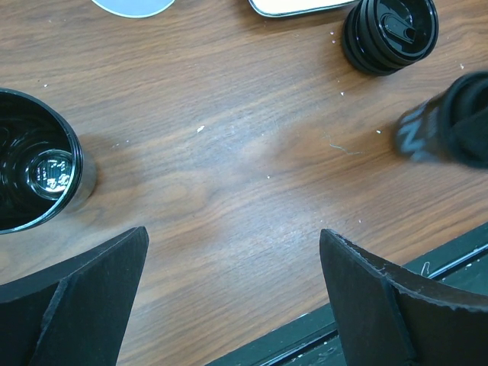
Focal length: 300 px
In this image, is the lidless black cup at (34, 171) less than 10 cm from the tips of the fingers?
no
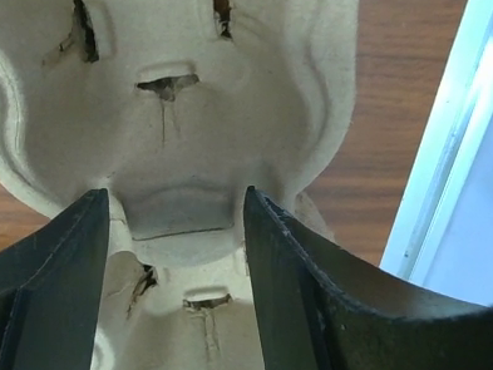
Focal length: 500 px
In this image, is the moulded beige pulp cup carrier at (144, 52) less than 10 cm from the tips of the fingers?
yes
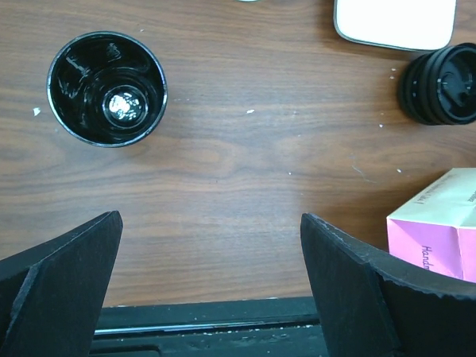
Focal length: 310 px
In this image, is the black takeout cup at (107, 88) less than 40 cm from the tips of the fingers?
yes
